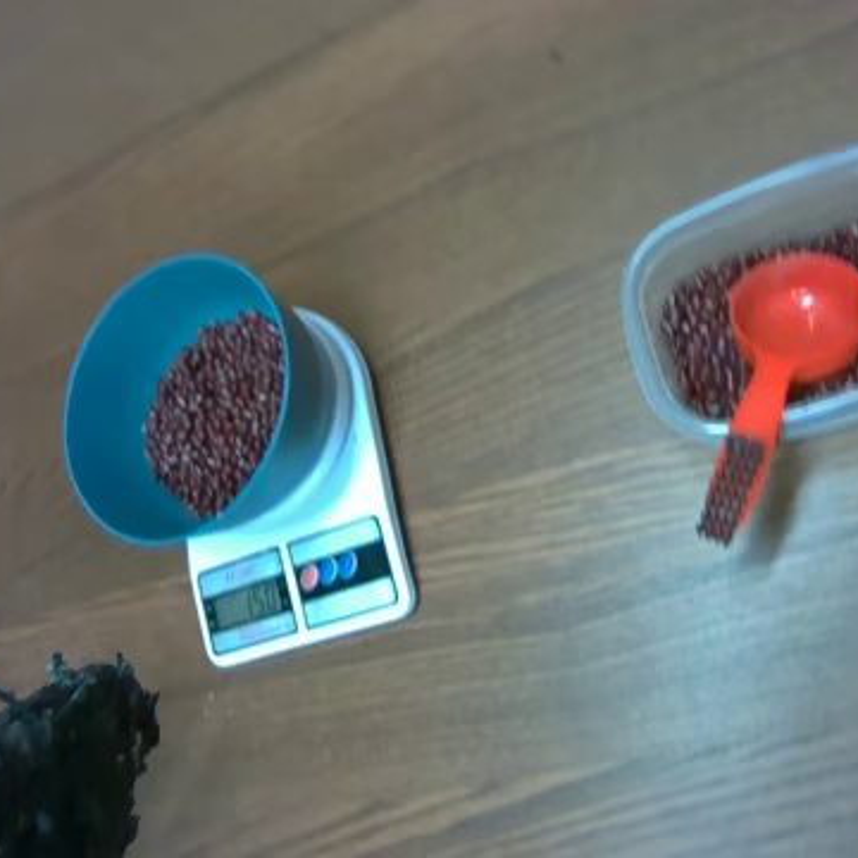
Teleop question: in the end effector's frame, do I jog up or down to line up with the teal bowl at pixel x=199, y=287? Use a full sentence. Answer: For pointing at the teal bowl at pixel x=199, y=287, the required vertical shift in gripper coordinates is down.
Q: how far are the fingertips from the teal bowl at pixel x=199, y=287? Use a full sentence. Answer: The distance from the fingertips to the teal bowl at pixel x=199, y=287 is 44.3 centimetres.
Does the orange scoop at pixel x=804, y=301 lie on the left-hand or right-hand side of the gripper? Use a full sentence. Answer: In this image, the orange scoop at pixel x=804, y=301 sits on the gripper's right.
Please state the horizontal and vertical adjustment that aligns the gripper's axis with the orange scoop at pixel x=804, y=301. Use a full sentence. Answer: To line the gripper up with the orange scoop at pixel x=804, y=301 in its own frame, it should move 13.0 centimetres right and 3.0 centimetres down.
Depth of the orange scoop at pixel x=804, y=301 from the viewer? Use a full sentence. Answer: The range from the camera to the orange scoop at pixel x=804, y=301 is 37.7 centimetres.
